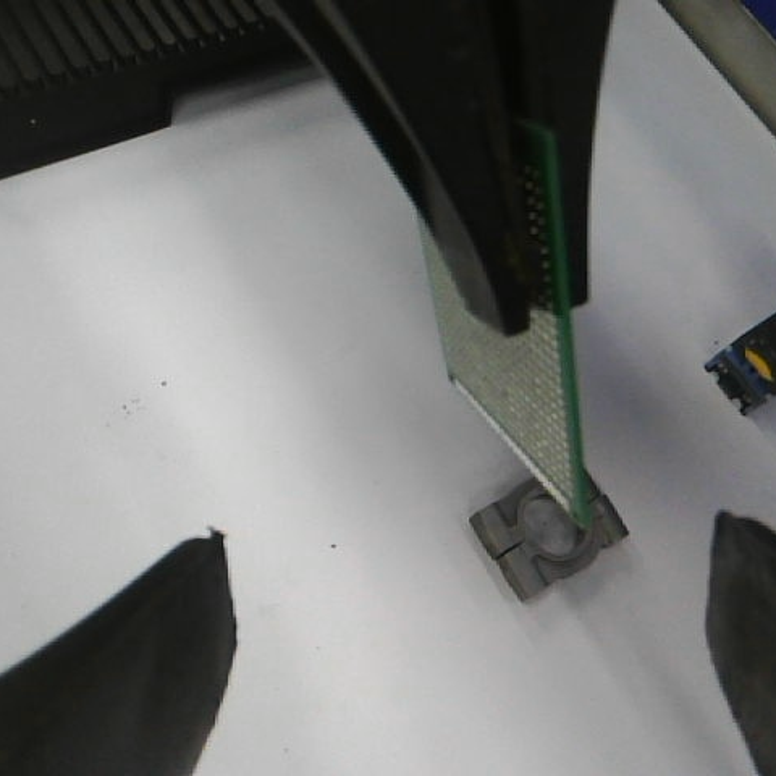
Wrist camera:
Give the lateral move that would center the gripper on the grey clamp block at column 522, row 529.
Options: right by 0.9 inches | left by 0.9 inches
right by 0.9 inches

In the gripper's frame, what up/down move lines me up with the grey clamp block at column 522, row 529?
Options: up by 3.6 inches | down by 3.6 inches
down by 3.6 inches

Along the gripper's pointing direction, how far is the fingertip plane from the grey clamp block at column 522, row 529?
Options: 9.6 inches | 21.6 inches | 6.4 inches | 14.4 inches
6.4 inches

